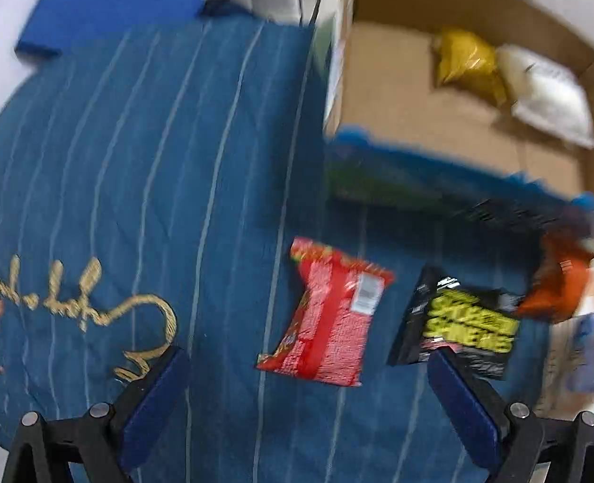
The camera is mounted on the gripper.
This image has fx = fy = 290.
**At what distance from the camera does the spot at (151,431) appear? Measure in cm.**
It's about 6.7 centimeters away.

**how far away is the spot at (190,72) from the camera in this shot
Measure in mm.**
It's roughly 265 millimeters from the lens.

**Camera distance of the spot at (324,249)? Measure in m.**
Depth: 0.223 meters.

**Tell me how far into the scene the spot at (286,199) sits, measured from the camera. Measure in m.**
About 0.239 meters.

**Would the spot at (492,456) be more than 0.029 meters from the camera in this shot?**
yes

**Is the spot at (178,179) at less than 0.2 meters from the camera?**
no

